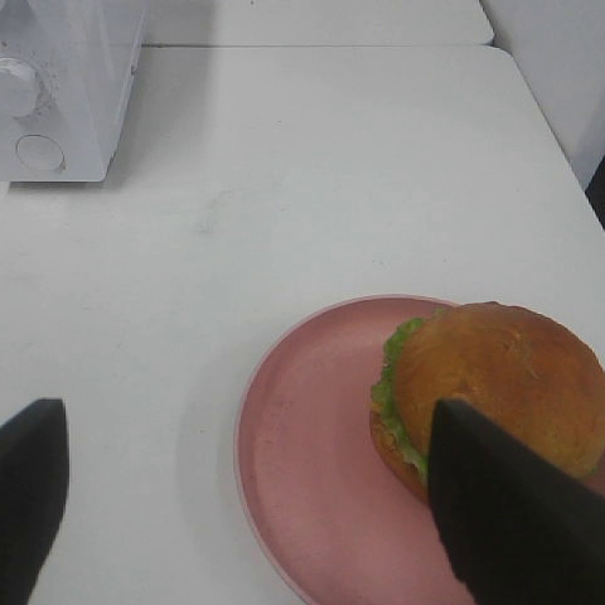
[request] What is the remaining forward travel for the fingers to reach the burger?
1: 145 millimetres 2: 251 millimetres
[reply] 1
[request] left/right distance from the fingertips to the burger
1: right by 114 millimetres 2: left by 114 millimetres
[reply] 1
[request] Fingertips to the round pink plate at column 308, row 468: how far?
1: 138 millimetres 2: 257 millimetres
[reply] 2
